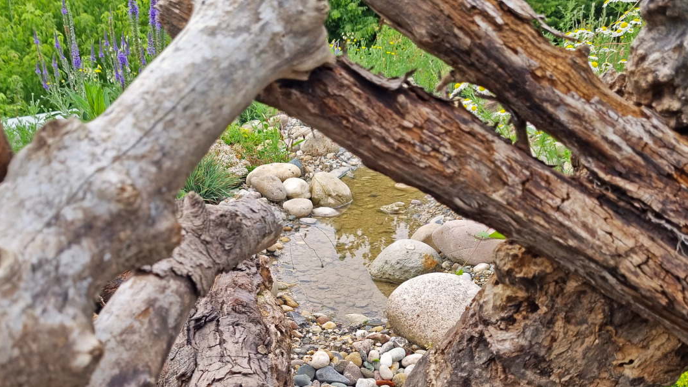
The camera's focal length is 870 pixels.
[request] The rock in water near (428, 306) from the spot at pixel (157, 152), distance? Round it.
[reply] 1.2m.
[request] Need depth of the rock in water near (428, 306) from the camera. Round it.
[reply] 2.2m.
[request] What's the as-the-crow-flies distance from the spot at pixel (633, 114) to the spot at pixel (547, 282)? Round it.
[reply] 0.3m.
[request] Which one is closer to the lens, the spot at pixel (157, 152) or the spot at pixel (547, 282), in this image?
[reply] The spot at pixel (157, 152).
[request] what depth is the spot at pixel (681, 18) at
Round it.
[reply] 1.3m.
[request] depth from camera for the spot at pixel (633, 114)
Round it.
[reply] 1.3m.
